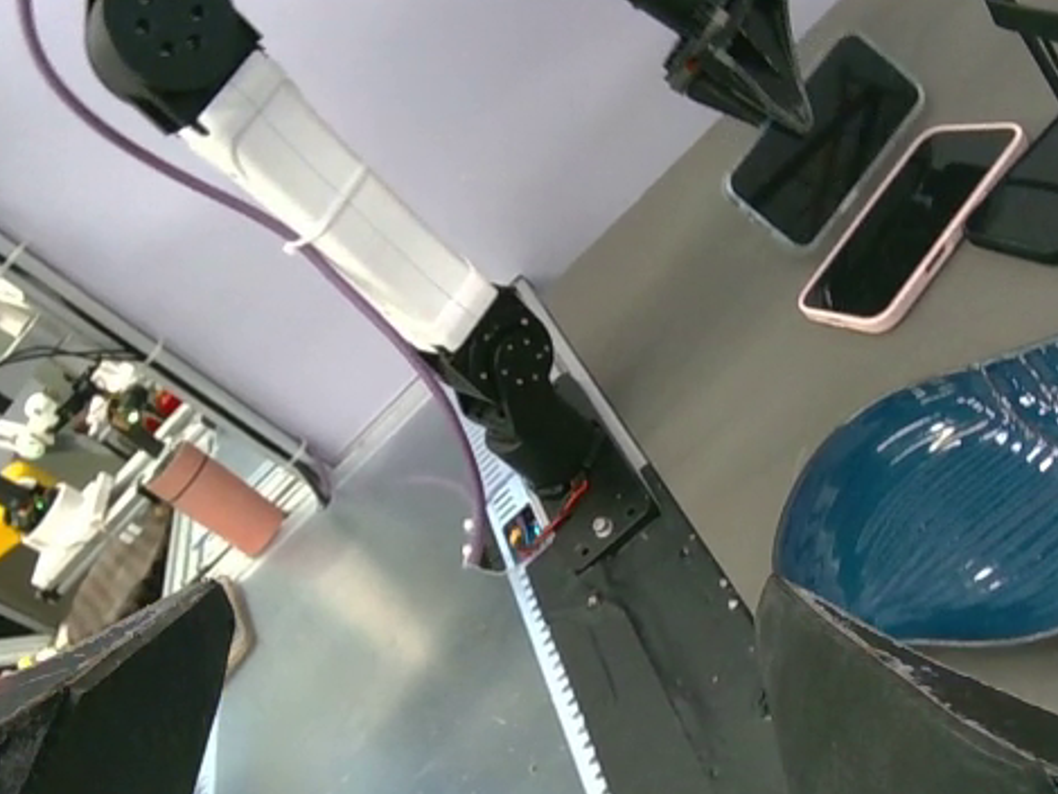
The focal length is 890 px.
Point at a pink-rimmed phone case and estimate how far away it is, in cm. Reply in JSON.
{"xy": [950, 235], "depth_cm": 50.7}
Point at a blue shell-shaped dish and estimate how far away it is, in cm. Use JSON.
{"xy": [980, 510], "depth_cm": 39.3}
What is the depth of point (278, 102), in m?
0.47
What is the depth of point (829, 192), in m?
0.58
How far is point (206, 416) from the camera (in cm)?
86.4
